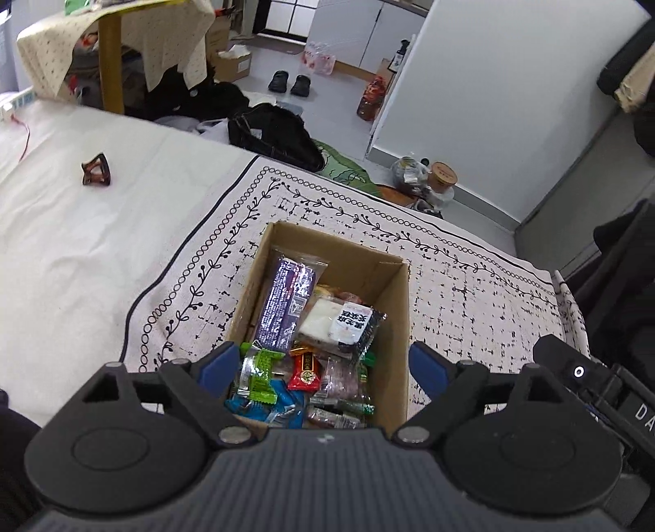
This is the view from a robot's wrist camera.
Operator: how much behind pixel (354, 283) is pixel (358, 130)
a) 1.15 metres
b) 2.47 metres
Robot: a) 1.15 metres
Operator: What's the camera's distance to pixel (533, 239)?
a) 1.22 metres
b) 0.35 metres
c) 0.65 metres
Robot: a) 1.22 metres
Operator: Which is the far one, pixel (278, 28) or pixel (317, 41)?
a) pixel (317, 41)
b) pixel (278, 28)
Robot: b) pixel (278, 28)
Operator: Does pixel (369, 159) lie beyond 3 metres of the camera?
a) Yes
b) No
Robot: b) No
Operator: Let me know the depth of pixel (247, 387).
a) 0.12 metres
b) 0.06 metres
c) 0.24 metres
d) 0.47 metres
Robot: c) 0.24 metres
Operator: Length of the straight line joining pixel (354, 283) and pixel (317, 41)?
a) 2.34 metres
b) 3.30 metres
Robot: a) 2.34 metres
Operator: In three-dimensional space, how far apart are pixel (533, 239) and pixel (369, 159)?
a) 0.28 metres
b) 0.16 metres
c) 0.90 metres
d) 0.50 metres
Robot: c) 0.90 metres
